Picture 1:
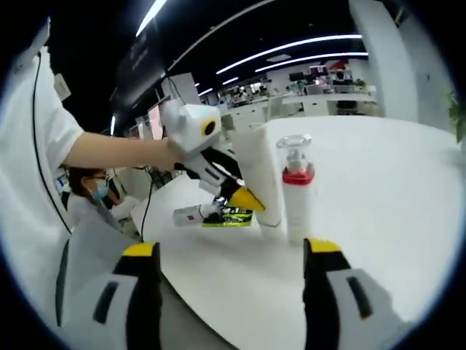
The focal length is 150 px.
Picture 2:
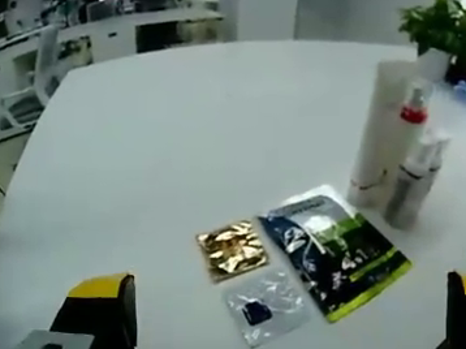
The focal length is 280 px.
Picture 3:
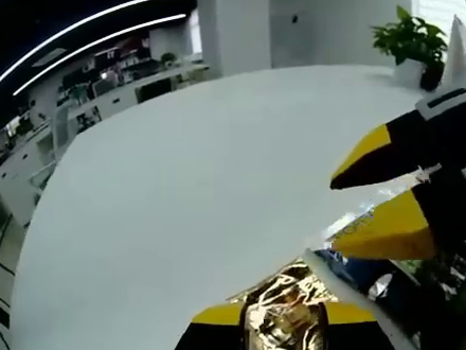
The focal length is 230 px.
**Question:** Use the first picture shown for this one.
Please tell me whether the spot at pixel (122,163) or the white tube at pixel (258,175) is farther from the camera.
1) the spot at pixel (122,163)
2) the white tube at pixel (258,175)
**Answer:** 1)

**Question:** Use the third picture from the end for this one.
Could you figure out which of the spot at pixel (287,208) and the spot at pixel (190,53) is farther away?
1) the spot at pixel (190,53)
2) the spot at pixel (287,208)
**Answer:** 1)

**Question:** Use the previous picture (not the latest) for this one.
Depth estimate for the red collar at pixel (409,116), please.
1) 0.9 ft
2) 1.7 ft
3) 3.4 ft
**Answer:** 1)

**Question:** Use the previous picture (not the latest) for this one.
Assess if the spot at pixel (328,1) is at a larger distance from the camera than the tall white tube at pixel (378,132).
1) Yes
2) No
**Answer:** 1)

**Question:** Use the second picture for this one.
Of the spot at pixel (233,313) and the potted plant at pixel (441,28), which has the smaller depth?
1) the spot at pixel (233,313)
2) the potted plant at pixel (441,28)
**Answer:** 1)

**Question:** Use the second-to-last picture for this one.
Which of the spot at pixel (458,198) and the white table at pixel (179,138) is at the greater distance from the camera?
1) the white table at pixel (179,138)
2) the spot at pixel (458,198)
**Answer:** 1)

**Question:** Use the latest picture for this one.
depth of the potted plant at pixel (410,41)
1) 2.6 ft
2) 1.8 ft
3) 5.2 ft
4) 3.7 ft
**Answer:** 2)

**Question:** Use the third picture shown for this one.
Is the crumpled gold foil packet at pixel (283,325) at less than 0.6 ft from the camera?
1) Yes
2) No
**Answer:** 1)

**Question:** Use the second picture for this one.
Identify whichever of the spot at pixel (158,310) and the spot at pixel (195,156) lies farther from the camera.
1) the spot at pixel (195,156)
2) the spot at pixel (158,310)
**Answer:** 1)

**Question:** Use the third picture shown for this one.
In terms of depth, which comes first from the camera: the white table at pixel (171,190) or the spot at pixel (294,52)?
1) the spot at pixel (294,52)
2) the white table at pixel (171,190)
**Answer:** 2)

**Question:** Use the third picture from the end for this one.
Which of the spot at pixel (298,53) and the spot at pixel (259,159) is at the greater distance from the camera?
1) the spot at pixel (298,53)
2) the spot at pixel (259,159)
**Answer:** 1)

